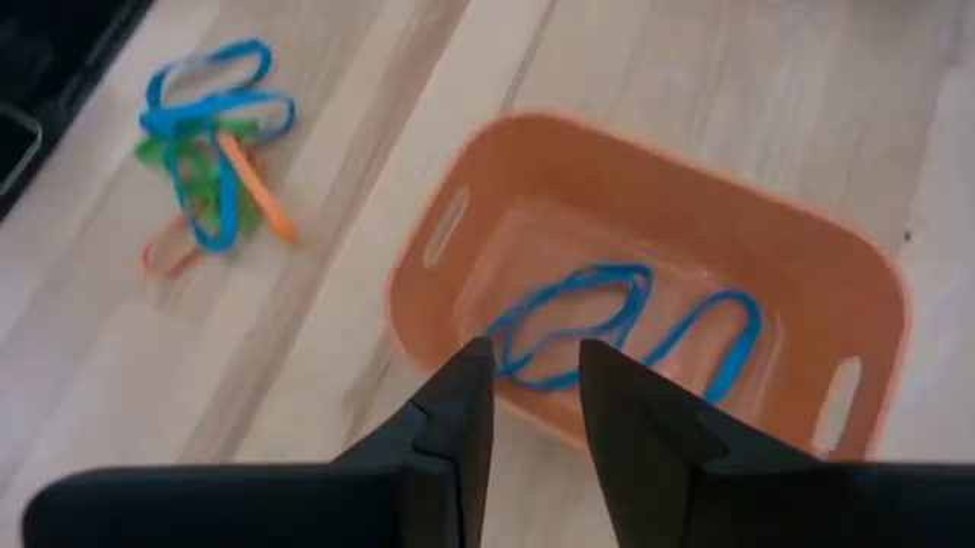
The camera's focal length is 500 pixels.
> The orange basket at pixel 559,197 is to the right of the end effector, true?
Yes.
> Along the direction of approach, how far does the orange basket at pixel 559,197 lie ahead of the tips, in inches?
4.8 in forward.
